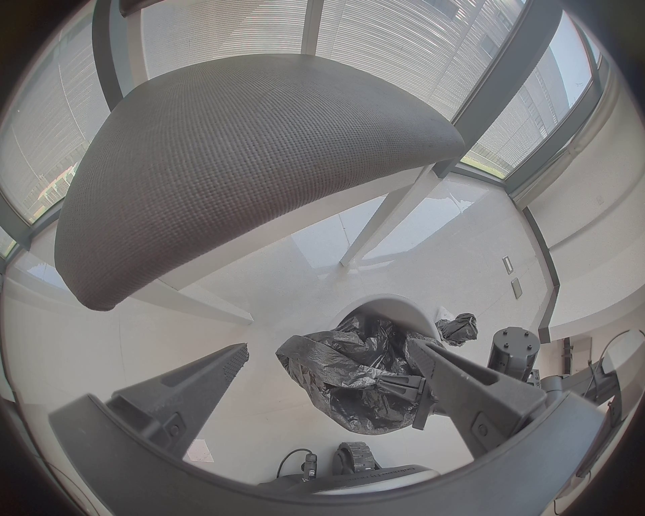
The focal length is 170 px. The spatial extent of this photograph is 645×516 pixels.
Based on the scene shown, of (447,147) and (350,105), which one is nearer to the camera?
(350,105)

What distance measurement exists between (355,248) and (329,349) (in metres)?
0.279

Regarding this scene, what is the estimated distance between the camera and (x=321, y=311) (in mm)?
476

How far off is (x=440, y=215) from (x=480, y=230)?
0.376 m

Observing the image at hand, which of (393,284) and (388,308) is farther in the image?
(393,284)

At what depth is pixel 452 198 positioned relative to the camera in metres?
0.864

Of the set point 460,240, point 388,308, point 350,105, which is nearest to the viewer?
point 350,105

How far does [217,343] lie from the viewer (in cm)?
38.3

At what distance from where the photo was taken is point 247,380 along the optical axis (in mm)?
364

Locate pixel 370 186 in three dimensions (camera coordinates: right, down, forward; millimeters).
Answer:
(47, -72, 161)

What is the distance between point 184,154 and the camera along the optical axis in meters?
0.049

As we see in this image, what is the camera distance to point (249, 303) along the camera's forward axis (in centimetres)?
44.2

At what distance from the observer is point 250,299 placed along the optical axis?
1.465ft

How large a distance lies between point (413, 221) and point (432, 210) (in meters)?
0.187

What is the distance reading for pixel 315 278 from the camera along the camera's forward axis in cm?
50.9

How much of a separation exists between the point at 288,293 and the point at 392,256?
0.381m

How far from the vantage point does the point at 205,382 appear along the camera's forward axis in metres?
0.054

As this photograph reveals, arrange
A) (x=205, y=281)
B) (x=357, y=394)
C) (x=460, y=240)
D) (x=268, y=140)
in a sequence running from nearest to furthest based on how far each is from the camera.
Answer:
(x=268, y=140), (x=357, y=394), (x=205, y=281), (x=460, y=240)

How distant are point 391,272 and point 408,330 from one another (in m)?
0.308

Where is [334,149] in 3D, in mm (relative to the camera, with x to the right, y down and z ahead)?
(5, -51, 73)

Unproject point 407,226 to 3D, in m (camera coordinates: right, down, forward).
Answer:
(0.353, -0.135, 0.674)

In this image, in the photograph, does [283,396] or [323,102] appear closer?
[323,102]

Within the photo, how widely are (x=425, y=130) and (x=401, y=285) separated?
530 mm
